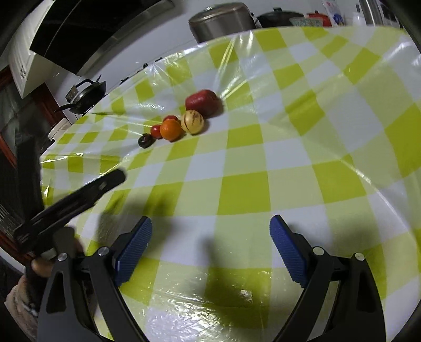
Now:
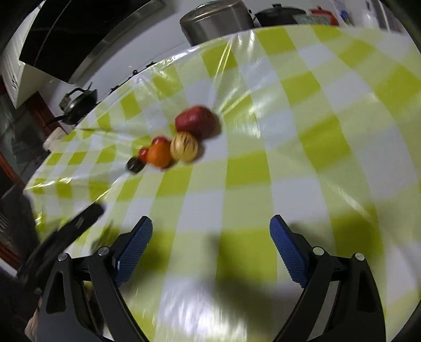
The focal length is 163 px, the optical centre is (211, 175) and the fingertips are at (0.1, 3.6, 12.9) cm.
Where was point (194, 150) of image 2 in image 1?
[201, 123]
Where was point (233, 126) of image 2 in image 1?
[233, 106]
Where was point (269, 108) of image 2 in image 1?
[263, 91]
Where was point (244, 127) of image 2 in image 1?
[243, 106]
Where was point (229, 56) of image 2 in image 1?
[232, 51]
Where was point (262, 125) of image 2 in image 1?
[257, 104]
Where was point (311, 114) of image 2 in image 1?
[295, 93]
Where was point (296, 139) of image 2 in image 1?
[284, 112]
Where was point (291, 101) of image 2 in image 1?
[280, 86]
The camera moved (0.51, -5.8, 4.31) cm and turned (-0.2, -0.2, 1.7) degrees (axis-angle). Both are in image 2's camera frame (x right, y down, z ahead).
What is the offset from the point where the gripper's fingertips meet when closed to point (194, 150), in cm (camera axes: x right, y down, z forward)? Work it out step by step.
Match in image 1: (201, 123)
Lens distortion: too large to triangulate
Depth by eye ≈ 25.3 cm
Right of the camera = (x - centre x) * depth / focal length = (194 - 211) * 25.3 / 163 = -2.6 cm
Down from the camera = (y - centre y) * depth / focal length = (150 - 175) * 25.3 / 163 = -3.9 cm
Offset = (right, down, depth) - fingertips = (-2.6, -3.9, 25.3) - (0.1, 3.6, 12.9) = (-2.7, -7.5, 12.4) cm
Would the fingertips close on that exact spot? no
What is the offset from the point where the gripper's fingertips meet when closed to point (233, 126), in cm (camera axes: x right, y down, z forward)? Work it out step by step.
Match in image 1: (233, 106)
Lens distortion: too large to triangulate
Depth by eye ≈ 25.9 cm
Right of the camera ≈ 3.7 cm
Down from the camera ≈ -8.0 cm
Offset = (right, down, depth) - fingertips = (3.7, -8.0, 25.9) - (0.1, 3.6, 12.9) = (3.6, -11.6, 13.0) cm
Would the fingertips close on that exact spot? no
